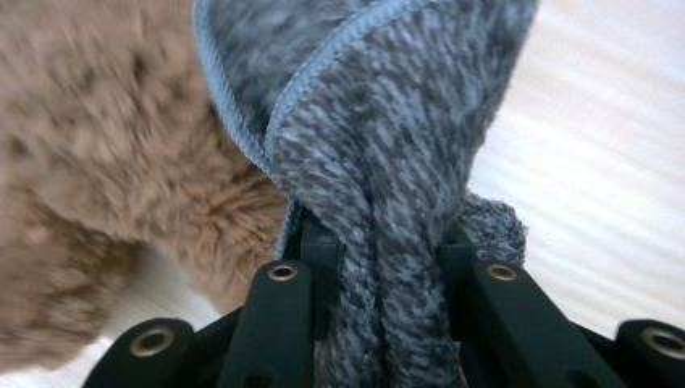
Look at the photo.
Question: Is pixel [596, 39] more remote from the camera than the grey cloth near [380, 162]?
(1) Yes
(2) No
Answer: (1) Yes

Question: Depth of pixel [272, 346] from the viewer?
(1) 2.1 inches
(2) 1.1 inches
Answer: (1) 2.1 inches

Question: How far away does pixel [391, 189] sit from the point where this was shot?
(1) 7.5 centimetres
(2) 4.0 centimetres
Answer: (1) 7.5 centimetres

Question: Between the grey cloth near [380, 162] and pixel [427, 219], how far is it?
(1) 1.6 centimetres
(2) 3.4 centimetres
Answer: (1) 1.6 centimetres

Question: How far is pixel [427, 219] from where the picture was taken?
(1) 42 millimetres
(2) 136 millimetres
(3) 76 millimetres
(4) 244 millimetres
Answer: (3) 76 millimetres

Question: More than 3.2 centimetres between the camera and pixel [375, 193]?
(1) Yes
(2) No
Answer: (1) Yes

